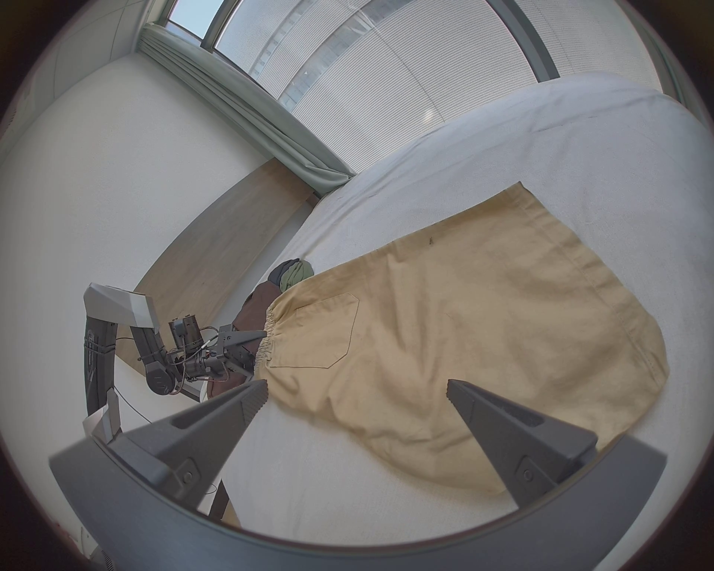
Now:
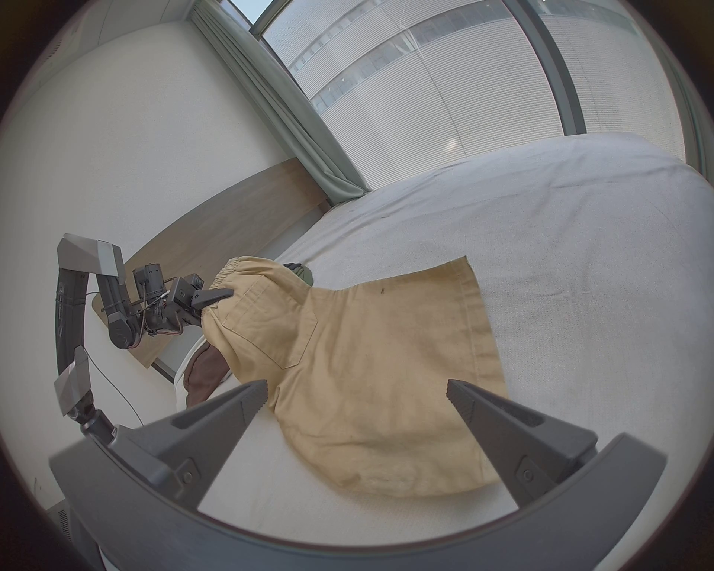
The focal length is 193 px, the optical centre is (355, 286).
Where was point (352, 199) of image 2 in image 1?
[338, 186]
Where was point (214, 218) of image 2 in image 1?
[207, 233]
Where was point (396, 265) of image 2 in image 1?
[393, 236]
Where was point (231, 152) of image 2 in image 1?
[209, 167]
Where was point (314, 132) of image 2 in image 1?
[288, 129]
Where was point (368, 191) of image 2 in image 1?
[353, 175]
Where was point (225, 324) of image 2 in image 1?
moved
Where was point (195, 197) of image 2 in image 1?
[184, 218]
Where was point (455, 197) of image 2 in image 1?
[440, 161]
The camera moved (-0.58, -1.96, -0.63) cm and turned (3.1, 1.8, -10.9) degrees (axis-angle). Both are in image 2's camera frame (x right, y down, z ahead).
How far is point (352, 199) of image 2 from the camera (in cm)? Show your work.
Same point in image 1: (338, 186)
Lens distortion: too large to triangulate
Estimated depth ≈ 121.5 cm
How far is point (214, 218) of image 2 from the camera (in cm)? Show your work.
Same point in image 1: (207, 233)
Lens distortion: too large to triangulate
Estimated depth ≈ 81.7 cm
